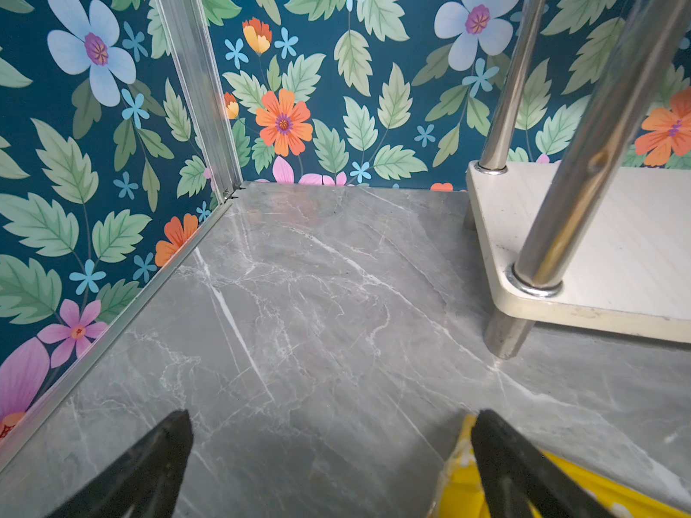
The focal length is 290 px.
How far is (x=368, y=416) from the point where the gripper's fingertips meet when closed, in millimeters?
105

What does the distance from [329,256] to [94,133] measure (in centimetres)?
26.4

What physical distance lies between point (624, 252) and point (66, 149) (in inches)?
18.03

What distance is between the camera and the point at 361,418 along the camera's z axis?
0.612 feet

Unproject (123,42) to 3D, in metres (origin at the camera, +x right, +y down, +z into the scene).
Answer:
(-0.241, -0.220, 0.306)

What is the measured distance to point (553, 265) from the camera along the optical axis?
16.6 cm

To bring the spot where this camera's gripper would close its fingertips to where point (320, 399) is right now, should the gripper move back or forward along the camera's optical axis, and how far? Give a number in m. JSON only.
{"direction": "forward", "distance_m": 0.102}

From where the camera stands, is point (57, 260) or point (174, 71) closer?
point (57, 260)

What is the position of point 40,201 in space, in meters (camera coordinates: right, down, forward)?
(-0.266, -0.047, 0.241)

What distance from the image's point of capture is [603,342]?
0.226m

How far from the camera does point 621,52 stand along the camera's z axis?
4.56 inches

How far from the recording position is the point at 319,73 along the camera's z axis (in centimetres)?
38.9

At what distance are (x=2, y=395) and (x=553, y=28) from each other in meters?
0.626

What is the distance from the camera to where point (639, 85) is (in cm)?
11.6

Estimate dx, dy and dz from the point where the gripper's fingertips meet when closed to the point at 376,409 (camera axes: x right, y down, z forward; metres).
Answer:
(0.024, 0.041, 0.098)

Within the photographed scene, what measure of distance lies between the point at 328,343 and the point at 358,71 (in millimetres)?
331

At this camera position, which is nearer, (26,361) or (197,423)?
(197,423)

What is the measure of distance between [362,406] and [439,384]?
0.055m

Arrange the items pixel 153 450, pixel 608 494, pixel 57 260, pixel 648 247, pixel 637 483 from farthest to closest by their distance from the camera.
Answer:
pixel 57 260
pixel 648 247
pixel 637 483
pixel 608 494
pixel 153 450

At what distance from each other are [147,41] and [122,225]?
0.677ft

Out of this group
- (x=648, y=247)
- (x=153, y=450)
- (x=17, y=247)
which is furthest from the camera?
(x=17, y=247)

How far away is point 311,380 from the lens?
206mm

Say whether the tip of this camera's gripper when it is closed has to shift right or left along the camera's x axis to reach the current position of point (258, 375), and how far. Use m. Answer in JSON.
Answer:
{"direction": "left", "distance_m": 0.060}

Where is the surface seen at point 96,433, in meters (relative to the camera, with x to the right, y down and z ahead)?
(-0.162, 0.106, 0.180)

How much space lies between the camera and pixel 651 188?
0.871 feet

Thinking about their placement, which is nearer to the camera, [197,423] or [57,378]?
[197,423]

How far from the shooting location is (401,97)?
15.44 inches
